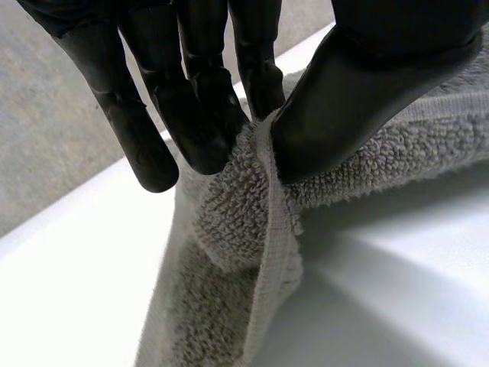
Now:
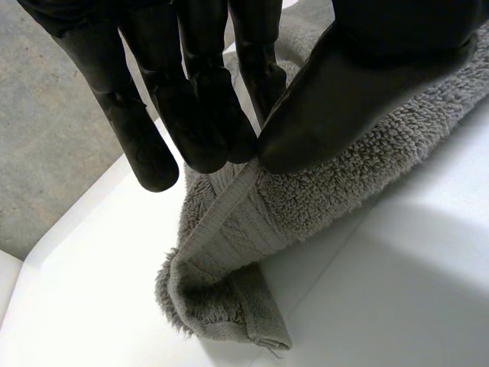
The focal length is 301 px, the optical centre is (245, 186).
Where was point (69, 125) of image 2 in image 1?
[36, 142]
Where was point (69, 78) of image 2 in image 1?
[48, 96]
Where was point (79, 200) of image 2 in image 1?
[29, 221]
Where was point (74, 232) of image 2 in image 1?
[6, 259]
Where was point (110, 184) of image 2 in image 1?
[63, 212]
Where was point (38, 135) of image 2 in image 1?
[0, 147]
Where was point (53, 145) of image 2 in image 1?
[14, 159]
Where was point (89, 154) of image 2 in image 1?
[51, 175]
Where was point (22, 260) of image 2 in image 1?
out of view
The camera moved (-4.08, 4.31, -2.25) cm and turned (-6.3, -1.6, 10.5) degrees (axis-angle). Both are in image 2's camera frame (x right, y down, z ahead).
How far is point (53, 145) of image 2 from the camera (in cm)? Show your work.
Match in image 1: (14, 159)
Lens distortion: small
Corrected for the turn = (14, 159) rotated by (6.3, 1.6, -10.5) degrees = (21, 168)
Disparity in x = 21 - 53 = -32 px
Pixels from centre = 21 - 245 = -224 px
Depth = (focal length × move right - pixels from centre × move ahead) / disparity = (301 × (-4.08) - (-224) × (-2.25)) / (-32) = (-1228.08 - 504) / (-32) = -1732.08 / (-32) = 54.1 cm
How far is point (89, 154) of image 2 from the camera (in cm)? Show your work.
Match in image 1: (51, 175)
Lens distortion: small
Corrected for the turn = (51, 175) rotated by (6.3, 1.6, -10.5) degrees = (60, 177)
Disparity in x = 60 - 89 = -29 px
Pixels from centre = 60 - 245 = -185 px
Depth = (focal length × move right - pixels from centre × move ahead) / disparity = (301 × (-4.08) - (-185) × (-2.25)) / (-29) = (-1228.08 - 416.25) / (-29) = -1644.33 / (-29) = 56.7 cm
